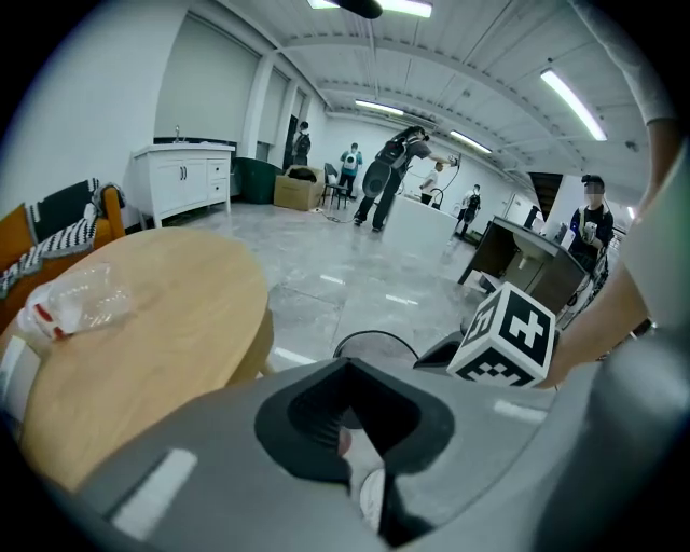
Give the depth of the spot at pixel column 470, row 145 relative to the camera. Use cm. 308.9 cm.
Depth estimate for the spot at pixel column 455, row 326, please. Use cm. 92.9 cm.
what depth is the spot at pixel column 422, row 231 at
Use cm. 166.2 cm.
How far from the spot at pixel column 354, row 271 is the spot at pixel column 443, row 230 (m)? 1.184 m.
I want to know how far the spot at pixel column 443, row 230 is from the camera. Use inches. 63.3 in.
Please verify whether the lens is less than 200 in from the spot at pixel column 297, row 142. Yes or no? Yes.
